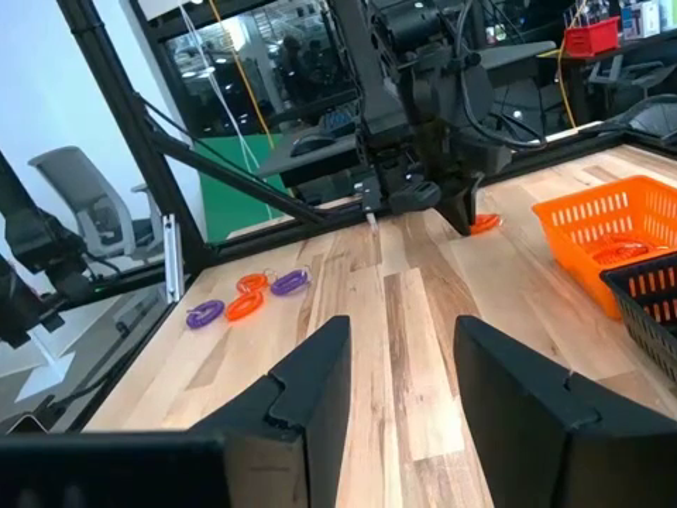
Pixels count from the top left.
| point <120, 172> vs point <368, 446> farther | point <120, 172> |
| farther-by point <82, 113> vs point <85, 208> (centimeters) | 38.8 |
| est. distance point <368, 446> to point <601, 394> (centimeters) | 27.4 |
| dist point <120, 172> to point <492, 298> (centimeters) | 314.2 |
| point <492, 298> or point <99, 50> farther away | point <99, 50> |
| distance from camera to point <601, 394> (centimeters) | 6.5 |
| point <85, 208> to point <82, 113> straight line (centimeters) | 76.1 |
